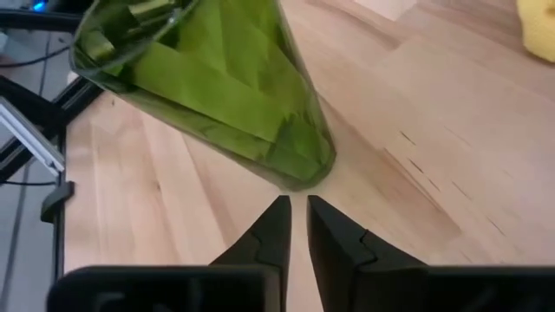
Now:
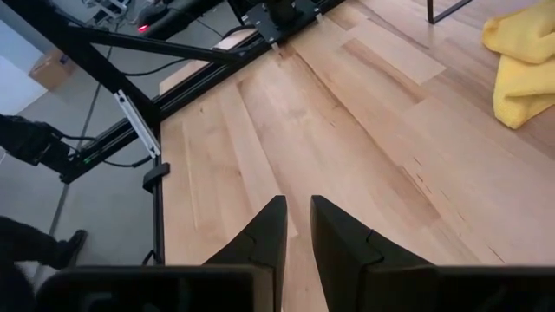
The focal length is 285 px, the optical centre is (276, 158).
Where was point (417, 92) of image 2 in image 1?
[393, 32]
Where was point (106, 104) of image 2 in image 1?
hidden
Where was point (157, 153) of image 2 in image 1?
[60, 169]
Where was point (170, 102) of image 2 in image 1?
[72, 99]
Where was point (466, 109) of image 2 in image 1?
[470, 45]
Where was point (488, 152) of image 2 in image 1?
[521, 108]
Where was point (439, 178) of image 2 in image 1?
[447, 163]
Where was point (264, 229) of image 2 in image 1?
on the gripper
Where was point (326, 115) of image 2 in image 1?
hidden
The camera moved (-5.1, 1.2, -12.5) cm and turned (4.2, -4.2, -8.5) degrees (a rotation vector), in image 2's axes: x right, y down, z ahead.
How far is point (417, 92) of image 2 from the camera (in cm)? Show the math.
Same point in image 1: (393, 32)
Lens distortion: small
Corrected for the turn = (393, 32) rotated by (-4.2, 4.2, 8.5) degrees = (431, 72)
Disparity in y = 72 − 92 = -20 px
Pixels from centre = 72 − 158 = -86 px
Depth = (focal length × move down − pixels from centre × move ahead) / disparity = (285 × 1.2 − (-86) × (-12.5)) / (-20) = (342 − 1075) / (-20) = -733 / (-20) = 36.6 cm
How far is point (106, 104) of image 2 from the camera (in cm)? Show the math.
Same point in image 1: hidden, so can't triangulate
Depth by eye ≈ 297.5 cm
